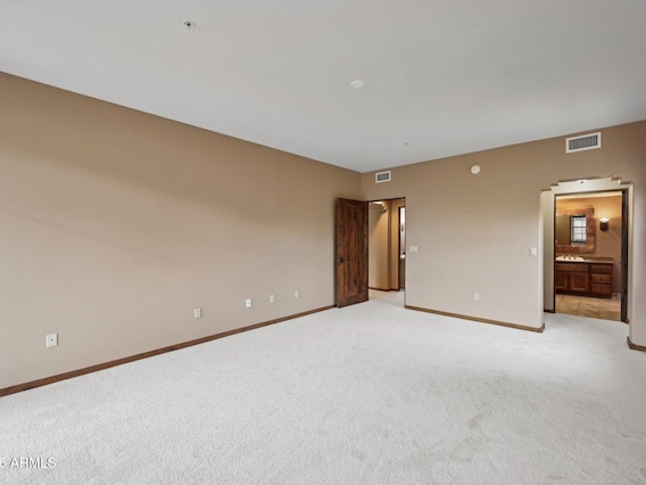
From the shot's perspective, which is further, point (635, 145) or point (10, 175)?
point (635, 145)

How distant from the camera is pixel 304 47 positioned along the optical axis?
7.44 feet

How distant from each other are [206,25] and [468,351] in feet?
12.8

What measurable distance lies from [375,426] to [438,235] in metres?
3.78

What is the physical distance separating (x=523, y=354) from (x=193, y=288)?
155 inches

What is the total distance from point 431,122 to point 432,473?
3.37 m

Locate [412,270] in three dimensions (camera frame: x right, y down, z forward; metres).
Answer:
(1.63, 0.51, 5.63)

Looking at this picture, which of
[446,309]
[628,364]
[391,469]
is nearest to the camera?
[391,469]

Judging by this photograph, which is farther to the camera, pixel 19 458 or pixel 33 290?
pixel 33 290

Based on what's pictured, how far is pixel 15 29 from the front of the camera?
7.16 feet

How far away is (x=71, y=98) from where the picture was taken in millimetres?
3097

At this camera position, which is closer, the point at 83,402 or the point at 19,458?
the point at 19,458

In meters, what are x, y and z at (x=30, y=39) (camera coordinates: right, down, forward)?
(-2.02, -1.41, 2.29)

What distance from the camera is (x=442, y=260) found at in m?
5.24

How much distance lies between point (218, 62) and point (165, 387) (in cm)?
276

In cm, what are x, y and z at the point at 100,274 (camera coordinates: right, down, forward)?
(-222, 33, 328)

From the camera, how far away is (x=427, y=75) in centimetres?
260

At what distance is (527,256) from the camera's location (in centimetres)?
434

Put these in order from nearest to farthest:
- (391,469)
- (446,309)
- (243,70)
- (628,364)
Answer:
(391,469) → (243,70) → (628,364) → (446,309)

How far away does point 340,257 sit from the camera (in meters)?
5.89

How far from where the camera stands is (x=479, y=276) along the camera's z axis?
482 centimetres

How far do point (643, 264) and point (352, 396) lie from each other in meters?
3.63

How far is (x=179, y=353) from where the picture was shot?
3680 millimetres
